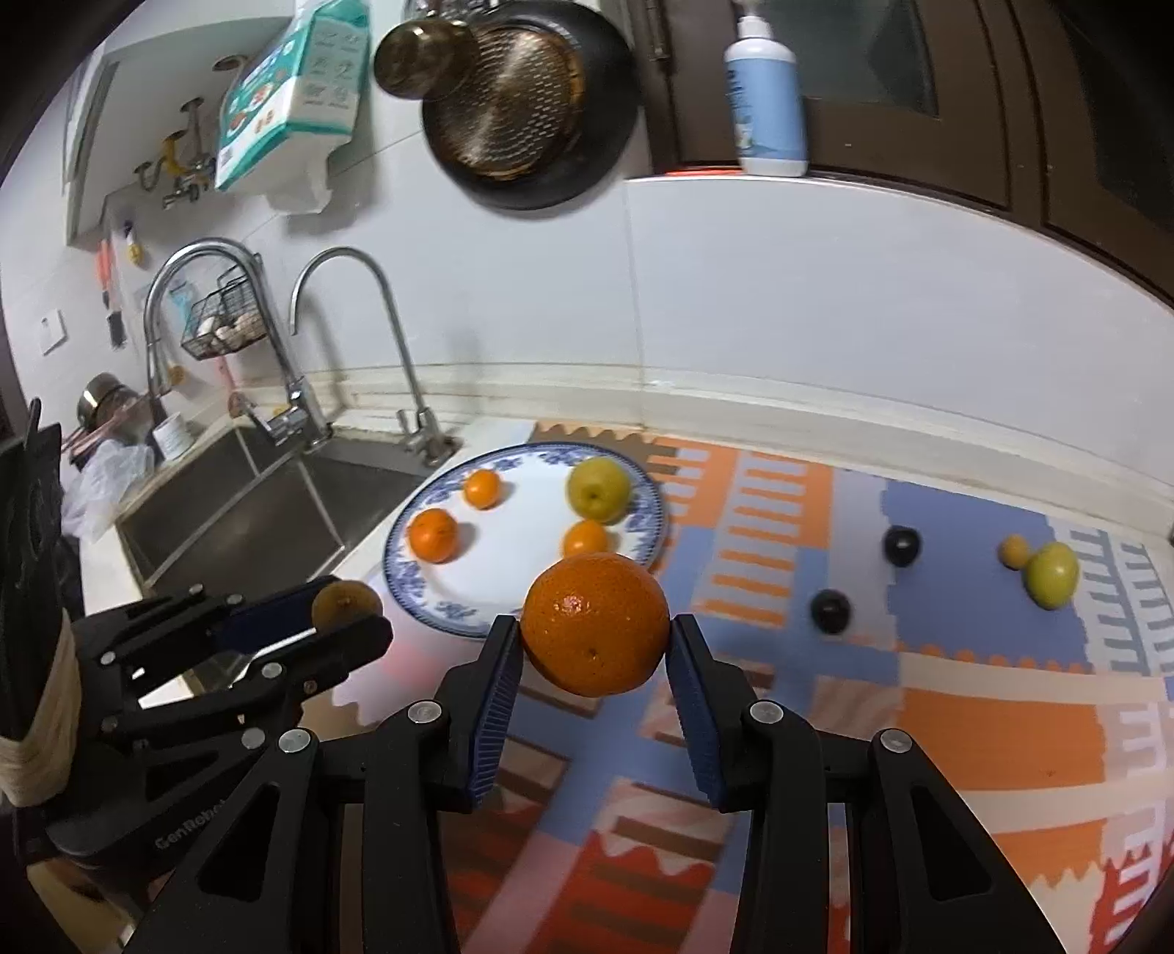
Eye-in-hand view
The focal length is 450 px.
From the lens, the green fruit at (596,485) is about 323 mm away.
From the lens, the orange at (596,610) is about 109 mm away.
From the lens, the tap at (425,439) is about 468 mm away.
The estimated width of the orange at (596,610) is 39 mm.
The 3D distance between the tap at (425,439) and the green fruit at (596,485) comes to 243 mm.
